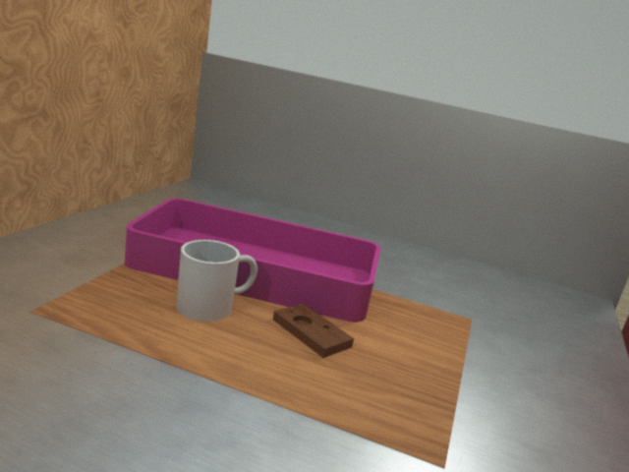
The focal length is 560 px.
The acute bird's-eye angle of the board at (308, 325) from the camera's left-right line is 48°.
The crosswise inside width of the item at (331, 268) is 19 cm.
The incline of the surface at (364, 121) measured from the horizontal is 90°.
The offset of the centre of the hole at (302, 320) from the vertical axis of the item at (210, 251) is 15 cm.
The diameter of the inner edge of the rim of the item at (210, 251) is 8 cm.
